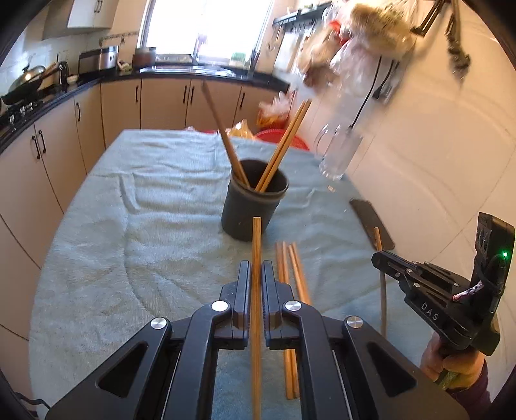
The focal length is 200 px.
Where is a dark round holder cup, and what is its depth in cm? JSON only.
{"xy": [244, 203], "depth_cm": 25.2}
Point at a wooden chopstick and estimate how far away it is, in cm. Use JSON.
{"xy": [237, 168], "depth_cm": 24.3}
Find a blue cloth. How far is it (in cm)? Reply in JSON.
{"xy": [140, 248], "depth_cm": 24.1}
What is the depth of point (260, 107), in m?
1.187
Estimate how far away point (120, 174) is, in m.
0.324
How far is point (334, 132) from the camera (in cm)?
49.0
